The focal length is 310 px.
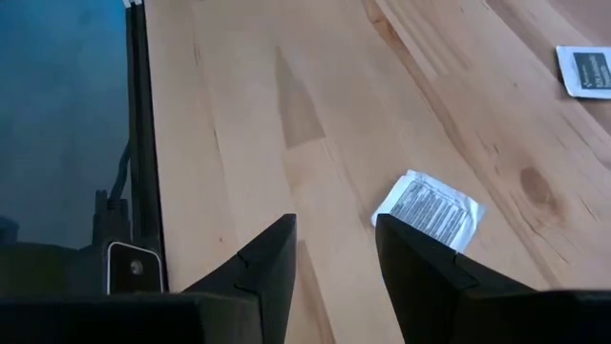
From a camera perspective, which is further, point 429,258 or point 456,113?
point 456,113

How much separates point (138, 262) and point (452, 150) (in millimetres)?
214

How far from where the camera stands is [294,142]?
0.236 metres

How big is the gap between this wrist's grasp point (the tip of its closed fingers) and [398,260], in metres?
0.029

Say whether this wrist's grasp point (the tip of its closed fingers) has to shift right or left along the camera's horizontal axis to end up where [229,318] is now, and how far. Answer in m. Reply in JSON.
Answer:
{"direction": "left", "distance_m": 0.022}

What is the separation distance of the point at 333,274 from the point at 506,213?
0.379 feet

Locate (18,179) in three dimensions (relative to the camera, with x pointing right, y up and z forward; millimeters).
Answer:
(-241, -5, 253)

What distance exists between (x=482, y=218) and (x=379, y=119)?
9.8 cm

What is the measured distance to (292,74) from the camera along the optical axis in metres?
0.267

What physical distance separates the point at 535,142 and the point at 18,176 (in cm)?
40.0

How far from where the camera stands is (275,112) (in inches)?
9.88

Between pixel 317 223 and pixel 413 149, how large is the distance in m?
0.087

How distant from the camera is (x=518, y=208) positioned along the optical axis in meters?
0.195

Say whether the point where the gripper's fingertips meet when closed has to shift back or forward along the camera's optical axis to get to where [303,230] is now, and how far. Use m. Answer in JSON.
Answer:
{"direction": "forward", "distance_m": 0.096}

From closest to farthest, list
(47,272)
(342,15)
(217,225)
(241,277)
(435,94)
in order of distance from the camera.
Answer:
(241,277)
(47,272)
(217,225)
(435,94)
(342,15)

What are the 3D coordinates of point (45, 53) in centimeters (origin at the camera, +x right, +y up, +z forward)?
(-27.7, 12.5, 32.0)

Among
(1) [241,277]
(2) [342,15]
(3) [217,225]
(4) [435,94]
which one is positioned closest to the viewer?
(1) [241,277]

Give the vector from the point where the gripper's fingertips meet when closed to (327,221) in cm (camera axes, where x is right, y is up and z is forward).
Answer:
(0.1, -1.4, 9.7)

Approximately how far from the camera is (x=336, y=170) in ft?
0.727

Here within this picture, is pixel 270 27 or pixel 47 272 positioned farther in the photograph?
pixel 270 27

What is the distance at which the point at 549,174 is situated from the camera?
20.2 cm

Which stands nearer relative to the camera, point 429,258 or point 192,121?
point 429,258

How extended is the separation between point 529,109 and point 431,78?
73mm

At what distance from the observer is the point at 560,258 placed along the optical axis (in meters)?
0.179

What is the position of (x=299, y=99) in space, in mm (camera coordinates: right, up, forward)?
(-9, 59, 254)

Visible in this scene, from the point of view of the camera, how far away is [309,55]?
0.274 m

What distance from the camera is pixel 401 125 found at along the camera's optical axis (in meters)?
0.232
